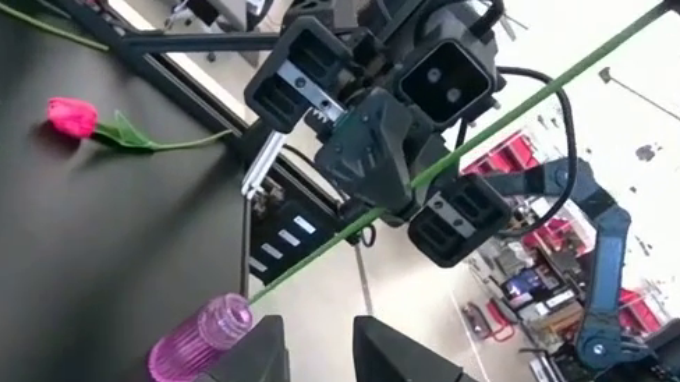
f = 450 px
which way in the cam pic up or down so the jaws face the bloom

Move the hand up.

Is the bloom rightward of where the gripper currently is?

no

With 70 cm more along my pointing direction, would I still be short of the bloom?

no

